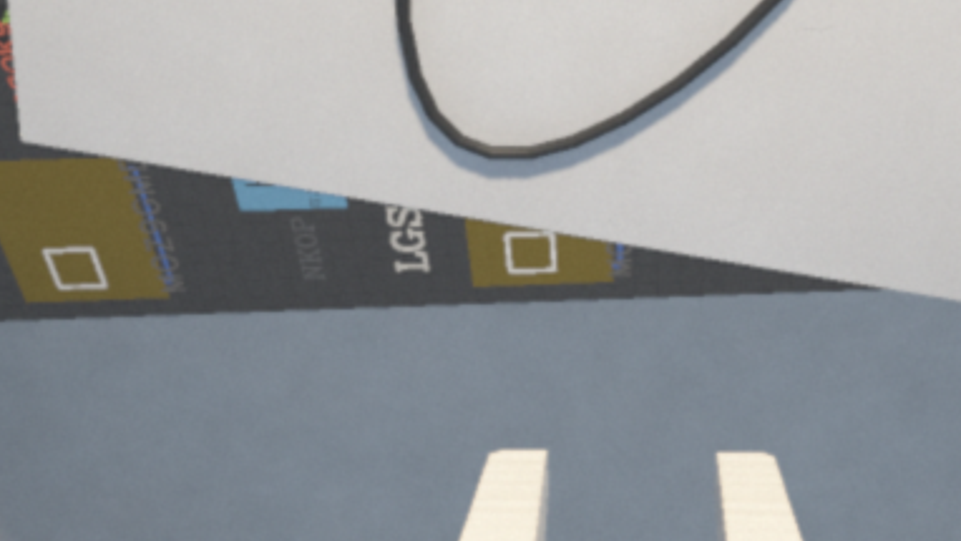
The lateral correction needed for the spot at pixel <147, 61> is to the left.
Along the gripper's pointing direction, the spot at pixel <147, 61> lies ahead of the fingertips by 25.6 cm.
